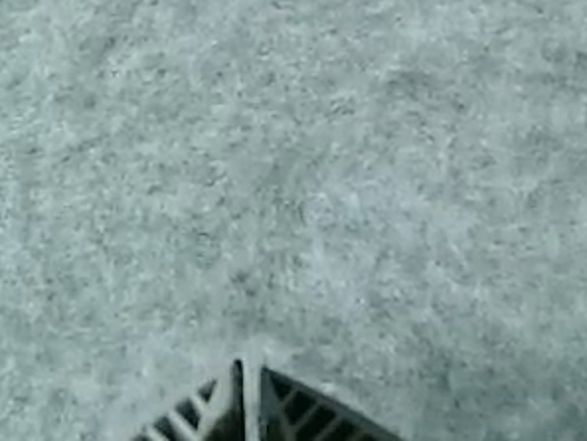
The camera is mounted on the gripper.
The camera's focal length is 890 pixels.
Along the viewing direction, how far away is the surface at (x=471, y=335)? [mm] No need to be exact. 164
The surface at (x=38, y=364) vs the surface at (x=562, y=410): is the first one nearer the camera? No.
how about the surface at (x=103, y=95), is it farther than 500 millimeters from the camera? No.
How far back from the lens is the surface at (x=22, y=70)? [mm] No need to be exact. 227
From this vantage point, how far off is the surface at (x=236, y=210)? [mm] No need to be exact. 191
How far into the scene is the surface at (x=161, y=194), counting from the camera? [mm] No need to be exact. 198
